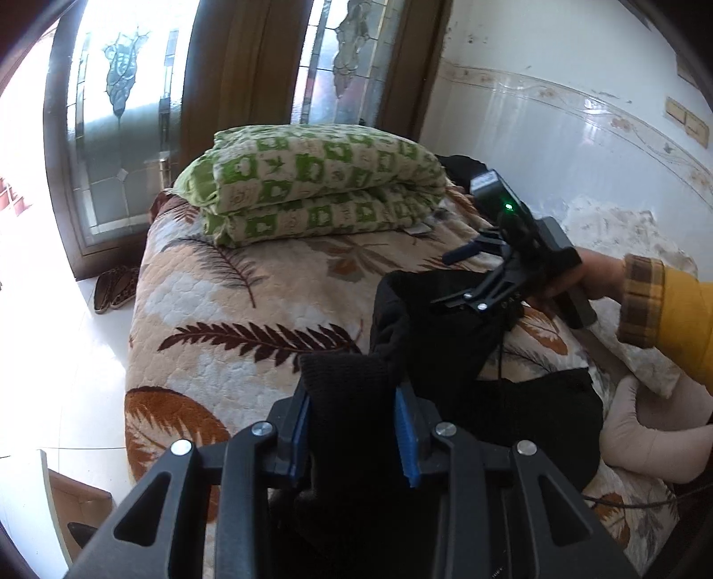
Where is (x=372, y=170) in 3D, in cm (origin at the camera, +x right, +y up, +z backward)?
(3.2, 21.4, -39.3)

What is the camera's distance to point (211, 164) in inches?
11.63

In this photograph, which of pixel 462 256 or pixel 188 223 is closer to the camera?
pixel 462 256

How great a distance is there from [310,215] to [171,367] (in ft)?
0.953

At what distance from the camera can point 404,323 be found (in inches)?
5.95

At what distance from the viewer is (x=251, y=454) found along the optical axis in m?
0.063

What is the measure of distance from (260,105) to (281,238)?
73.5 cm

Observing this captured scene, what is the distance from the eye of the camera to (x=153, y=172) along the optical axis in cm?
74.9

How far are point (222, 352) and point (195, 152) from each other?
92.2cm

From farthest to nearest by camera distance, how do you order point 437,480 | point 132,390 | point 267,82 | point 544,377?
point 267,82
point 544,377
point 132,390
point 437,480

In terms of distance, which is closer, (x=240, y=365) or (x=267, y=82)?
(x=240, y=365)

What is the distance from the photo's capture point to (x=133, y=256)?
2.863ft

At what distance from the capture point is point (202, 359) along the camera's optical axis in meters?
0.244

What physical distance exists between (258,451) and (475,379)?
0.278 meters

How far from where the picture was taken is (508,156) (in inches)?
31.30

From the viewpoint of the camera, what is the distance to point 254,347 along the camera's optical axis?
0.883 feet

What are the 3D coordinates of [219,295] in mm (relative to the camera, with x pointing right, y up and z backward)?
(-162, 12, -308)

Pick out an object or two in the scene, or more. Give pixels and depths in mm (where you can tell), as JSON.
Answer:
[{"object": "leaf-patterned bed blanket", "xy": [232, 321], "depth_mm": 286}, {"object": "folded green-and-cream quilt", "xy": [312, 192], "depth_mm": 364}, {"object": "beige pillow", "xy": [646, 428]}]
